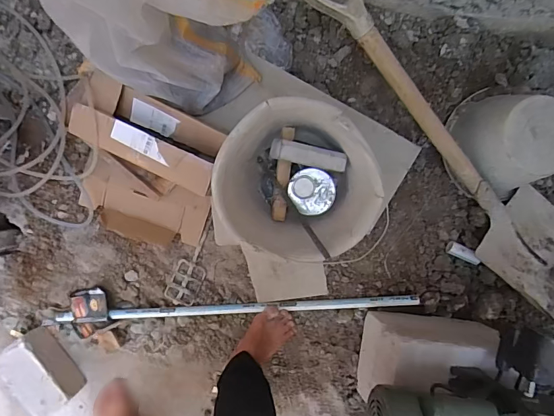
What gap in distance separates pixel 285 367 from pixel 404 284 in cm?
36.1

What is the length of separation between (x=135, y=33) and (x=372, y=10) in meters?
0.529

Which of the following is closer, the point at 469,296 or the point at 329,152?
the point at 329,152

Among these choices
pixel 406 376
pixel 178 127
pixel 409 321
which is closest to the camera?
pixel 406 376

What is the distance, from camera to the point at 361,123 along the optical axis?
88.3 cm

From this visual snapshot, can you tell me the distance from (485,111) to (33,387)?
1206 mm

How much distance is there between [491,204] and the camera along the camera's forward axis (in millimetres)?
881

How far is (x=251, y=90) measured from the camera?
902mm

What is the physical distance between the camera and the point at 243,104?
909 millimetres

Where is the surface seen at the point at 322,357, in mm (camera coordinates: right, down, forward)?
(114, 372, 995)

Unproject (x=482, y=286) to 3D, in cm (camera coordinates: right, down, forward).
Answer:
(50.3, 19.3, 97.8)

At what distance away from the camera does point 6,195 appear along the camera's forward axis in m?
0.943

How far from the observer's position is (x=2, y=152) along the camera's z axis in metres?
0.878

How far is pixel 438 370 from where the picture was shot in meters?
0.788

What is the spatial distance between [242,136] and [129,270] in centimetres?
51.2

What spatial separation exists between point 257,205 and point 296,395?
51.2 centimetres

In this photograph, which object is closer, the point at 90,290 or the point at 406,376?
the point at 406,376

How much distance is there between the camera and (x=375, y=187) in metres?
0.724

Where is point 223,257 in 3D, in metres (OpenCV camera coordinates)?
(-0.131, 0.121, 0.975)

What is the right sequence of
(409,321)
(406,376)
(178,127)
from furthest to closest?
(409,321) → (178,127) → (406,376)

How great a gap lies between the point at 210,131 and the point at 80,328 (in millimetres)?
604

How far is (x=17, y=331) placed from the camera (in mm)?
1038

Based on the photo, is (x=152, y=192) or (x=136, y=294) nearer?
(x=152, y=192)
